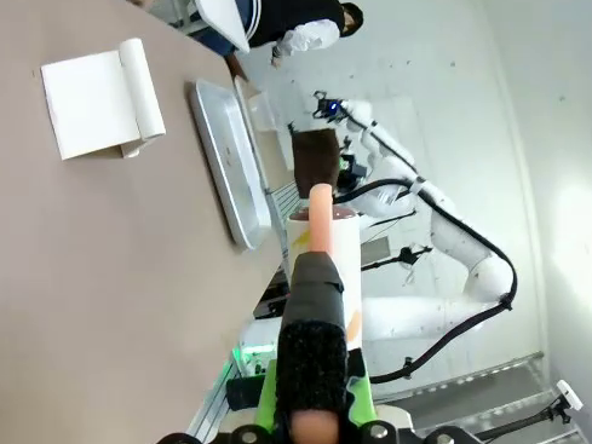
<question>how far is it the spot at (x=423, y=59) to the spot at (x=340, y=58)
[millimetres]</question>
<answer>738 mm</answer>
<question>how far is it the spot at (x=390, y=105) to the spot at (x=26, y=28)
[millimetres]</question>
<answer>3663 mm</answer>
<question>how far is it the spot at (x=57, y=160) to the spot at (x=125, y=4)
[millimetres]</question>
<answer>373 mm</answer>
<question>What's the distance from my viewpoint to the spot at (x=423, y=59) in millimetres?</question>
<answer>3633 mm</answer>
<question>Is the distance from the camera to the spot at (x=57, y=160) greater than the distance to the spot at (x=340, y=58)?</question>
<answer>No</answer>
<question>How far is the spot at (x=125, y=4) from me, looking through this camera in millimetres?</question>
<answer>609 mm</answer>
